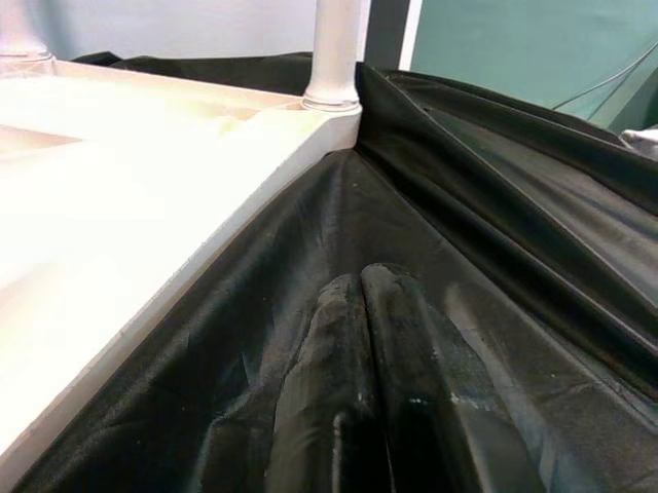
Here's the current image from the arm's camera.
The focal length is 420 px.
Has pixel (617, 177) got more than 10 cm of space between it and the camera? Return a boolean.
True

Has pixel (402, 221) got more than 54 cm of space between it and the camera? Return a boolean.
False

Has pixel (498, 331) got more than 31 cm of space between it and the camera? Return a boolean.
False

